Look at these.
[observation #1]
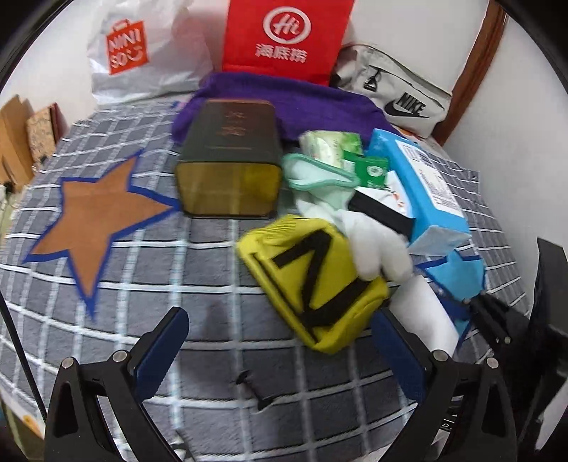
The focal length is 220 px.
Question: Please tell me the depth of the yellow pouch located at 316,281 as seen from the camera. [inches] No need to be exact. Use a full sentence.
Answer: The estimated depth of the yellow pouch located at 316,281 from the camera is 6 in.

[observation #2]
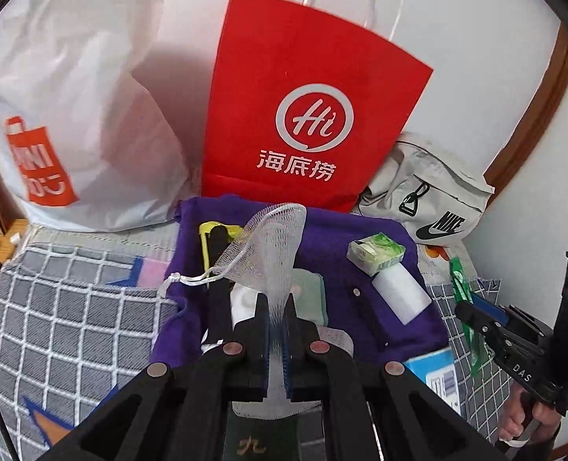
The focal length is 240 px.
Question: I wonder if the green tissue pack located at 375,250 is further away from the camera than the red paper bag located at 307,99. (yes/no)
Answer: yes

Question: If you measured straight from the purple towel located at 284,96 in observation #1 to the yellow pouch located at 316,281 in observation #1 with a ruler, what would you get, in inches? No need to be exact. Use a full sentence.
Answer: The distance from the purple towel located at 284,96 in observation #1 to the yellow pouch located at 316,281 in observation #1 is 14 in.

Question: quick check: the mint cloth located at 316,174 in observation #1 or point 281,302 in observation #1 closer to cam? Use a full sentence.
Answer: Comparing the mint cloth located at 316,174 in observation #1 with point 281,302 in observation #1, the nearer to the camera is point 281,302 in observation #1.

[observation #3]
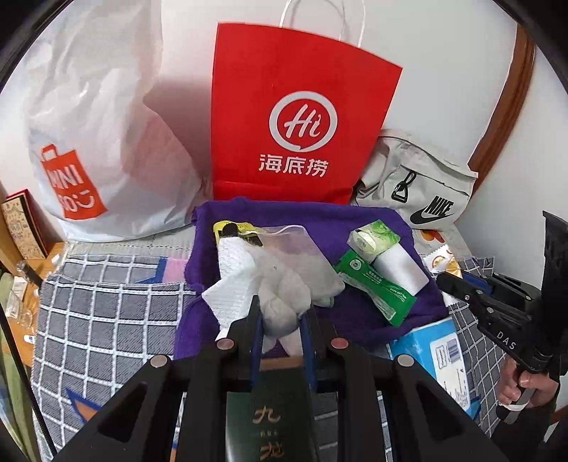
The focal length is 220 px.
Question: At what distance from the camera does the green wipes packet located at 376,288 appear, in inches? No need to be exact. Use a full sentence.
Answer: By my estimate, the green wipes packet located at 376,288 is 10 in from the camera.

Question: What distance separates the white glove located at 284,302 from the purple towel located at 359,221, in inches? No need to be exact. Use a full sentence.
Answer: The straight-line distance between the white glove located at 284,302 and the purple towel located at 359,221 is 11 in.

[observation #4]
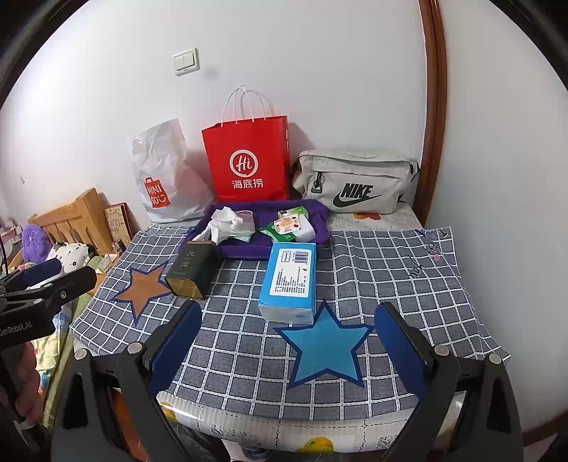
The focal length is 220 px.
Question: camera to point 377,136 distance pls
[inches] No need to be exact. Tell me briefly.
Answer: Point 377,136 lies at roughly 24 in from the camera.

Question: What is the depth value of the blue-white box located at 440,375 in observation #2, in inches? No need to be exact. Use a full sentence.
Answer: The camera sees the blue-white box located at 440,375 in observation #2 at a depth of 8 in.

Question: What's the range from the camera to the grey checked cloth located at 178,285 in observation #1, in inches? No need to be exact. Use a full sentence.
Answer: The distance from the camera to the grey checked cloth located at 178,285 in observation #1 is 6 in.

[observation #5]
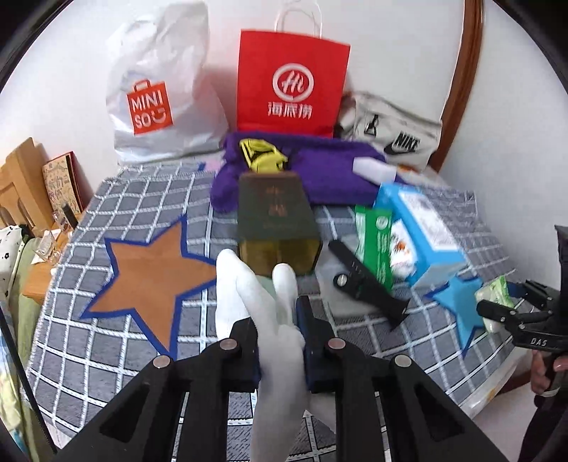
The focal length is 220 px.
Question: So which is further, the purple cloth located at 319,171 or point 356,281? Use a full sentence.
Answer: Between the purple cloth located at 319,171 and point 356,281, the object deeper in the scene is the purple cloth located at 319,171.

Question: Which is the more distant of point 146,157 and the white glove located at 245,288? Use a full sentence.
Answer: Comparing how far point 146,157 and the white glove located at 245,288 are from the camera, the farther is point 146,157.

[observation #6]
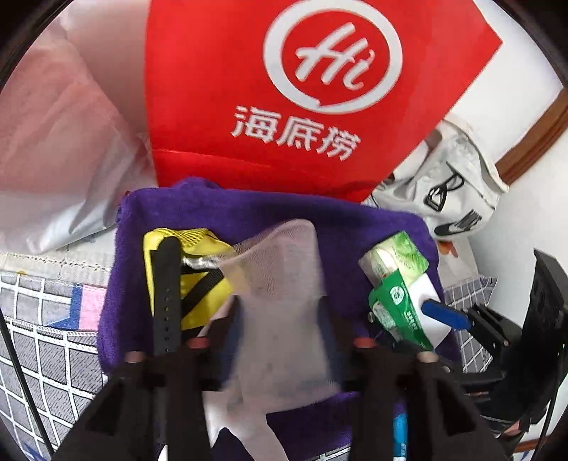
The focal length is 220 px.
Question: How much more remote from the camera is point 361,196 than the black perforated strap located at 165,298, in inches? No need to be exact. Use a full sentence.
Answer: Measured from the camera, point 361,196 sits behind the black perforated strap located at 165,298 by 4 in.

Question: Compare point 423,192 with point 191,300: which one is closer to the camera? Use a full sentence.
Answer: Of point 423,192 and point 191,300, the lower depth value goes to point 191,300.

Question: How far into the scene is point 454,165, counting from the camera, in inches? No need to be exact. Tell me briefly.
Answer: The camera sees point 454,165 at a depth of 7 in.

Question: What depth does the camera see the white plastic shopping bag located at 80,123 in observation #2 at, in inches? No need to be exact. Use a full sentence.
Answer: The white plastic shopping bag located at 80,123 in observation #2 appears at a camera distance of 4 in.

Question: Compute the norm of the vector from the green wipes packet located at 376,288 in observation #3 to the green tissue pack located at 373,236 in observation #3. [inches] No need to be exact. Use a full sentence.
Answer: A straight line from the green wipes packet located at 376,288 in observation #3 to the green tissue pack located at 373,236 in observation #3 would be 3 in long.

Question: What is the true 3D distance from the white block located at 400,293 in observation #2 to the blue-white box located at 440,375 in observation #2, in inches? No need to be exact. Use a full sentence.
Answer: The Euclidean distance from the white block located at 400,293 in observation #2 to the blue-white box located at 440,375 in observation #2 measures 5 in.

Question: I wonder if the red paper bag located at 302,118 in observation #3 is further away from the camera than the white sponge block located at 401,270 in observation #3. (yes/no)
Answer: no

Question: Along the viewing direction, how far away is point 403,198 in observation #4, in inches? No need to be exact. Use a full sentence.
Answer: Point 403,198 in observation #4 has a depth from the camera of 29 in.

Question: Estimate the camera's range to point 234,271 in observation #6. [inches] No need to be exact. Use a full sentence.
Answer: Relative to the camera, point 234,271 in observation #6 sits at a depth of 6 in.

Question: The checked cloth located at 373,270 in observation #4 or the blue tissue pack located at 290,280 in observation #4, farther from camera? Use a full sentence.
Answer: Given the checked cloth located at 373,270 in observation #4 and the blue tissue pack located at 290,280 in observation #4, the farther one from the lens is the checked cloth.

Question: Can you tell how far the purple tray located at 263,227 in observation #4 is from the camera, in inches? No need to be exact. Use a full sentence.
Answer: From where the picture was taken, the purple tray located at 263,227 in observation #4 is about 23 in away.

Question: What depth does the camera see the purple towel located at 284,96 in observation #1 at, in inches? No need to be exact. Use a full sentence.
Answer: From where the picture was taken, the purple towel located at 284,96 in observation #1 is about 13 in away.

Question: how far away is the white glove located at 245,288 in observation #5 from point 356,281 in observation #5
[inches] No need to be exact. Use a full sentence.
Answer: The distance of point 356,281 in observation #5 from the white glove located at 245,288 in observation #5 is about 7 in.

